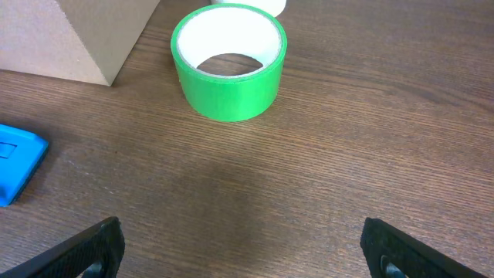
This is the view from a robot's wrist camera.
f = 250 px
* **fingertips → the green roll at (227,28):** 0.187 meters
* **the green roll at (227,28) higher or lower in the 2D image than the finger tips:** higher
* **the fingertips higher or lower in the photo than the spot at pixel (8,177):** lower
